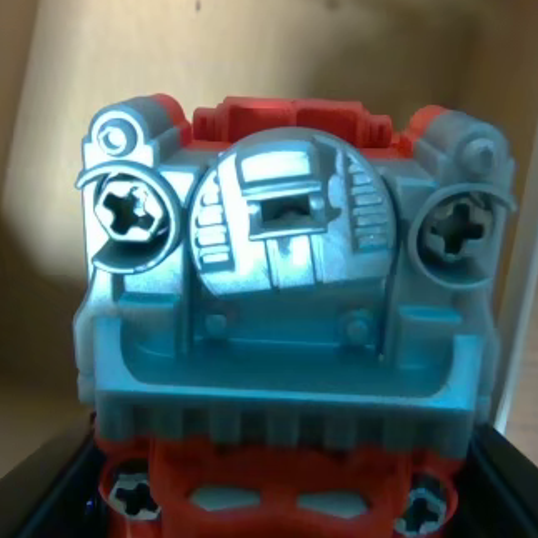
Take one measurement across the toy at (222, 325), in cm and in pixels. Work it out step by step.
Actual span ≈ 5.4 cm
Opposite edges: (75, 324), (493, 329)
Span in pixels = √((493 - 75)² + (329 - 324)²) = 418 px
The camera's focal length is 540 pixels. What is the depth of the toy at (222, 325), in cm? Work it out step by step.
Distance from the camera = focal length × actual span / span in pixels = 540 × 5.4 / 418 = 7.0 cm
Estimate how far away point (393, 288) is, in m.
0.070
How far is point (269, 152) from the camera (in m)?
0.067
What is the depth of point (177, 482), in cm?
7.0
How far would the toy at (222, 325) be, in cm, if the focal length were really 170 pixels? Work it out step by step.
Distance from the camera = focal length × actual span / span in pixels = 170 × 5.4 / 418 = 2.2 cm
